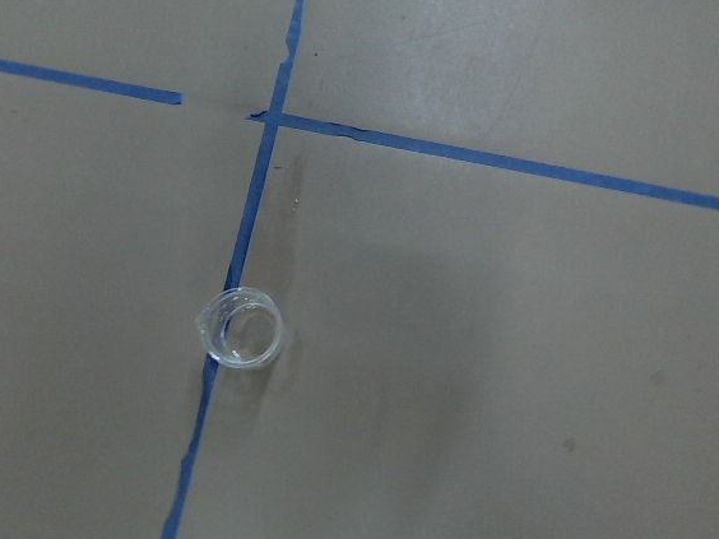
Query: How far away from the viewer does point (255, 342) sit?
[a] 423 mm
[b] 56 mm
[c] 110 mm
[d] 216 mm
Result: a
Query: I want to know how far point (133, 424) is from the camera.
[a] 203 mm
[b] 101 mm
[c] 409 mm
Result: c
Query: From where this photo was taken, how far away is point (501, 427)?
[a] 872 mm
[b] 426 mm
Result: b
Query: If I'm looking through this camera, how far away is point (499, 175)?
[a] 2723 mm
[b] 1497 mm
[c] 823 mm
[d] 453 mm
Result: d
